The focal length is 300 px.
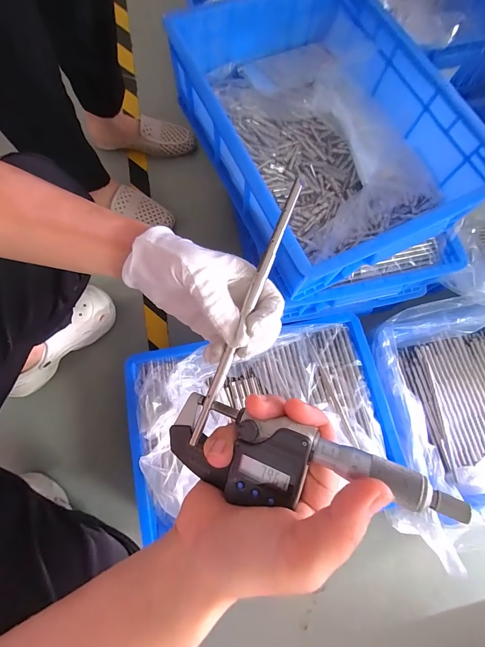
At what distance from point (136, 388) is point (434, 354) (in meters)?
0.543

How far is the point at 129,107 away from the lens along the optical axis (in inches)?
29.43

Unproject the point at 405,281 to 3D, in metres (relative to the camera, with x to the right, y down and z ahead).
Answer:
(0.236, -0.061, 0.430)

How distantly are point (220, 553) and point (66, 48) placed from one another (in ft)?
2.327

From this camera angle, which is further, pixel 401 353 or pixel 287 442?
pixel 401 353

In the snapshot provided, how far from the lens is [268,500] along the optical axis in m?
0.164

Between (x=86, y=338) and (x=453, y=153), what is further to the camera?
(x=86, y=338)

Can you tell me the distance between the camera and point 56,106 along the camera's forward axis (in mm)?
408

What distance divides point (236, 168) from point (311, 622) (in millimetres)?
712

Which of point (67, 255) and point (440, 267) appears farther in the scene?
point (440, 267)

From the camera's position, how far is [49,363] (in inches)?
20.64

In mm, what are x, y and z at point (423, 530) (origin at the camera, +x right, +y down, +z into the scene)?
(286, 328, 472)

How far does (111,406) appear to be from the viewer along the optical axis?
0.611 meters

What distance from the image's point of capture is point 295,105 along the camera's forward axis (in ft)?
1.441

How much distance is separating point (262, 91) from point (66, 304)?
41.6 centimetres

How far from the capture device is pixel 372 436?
46.6 cm

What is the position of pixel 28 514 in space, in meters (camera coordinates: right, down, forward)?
(-0.215, 0.191, 0.298)

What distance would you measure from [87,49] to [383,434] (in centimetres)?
78.1

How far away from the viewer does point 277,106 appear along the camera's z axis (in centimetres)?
44.4

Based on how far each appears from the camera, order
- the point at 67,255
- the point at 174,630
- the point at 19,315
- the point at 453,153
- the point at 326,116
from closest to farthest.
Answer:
the point at 174,630 → the point at 67,255 → the point at 19,315 → the point at 453,153 → the point at 326,116

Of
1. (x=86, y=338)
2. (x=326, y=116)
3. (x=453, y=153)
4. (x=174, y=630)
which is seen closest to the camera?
(x=174, y=630)

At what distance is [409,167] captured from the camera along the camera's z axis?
442mm

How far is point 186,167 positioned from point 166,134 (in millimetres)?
77
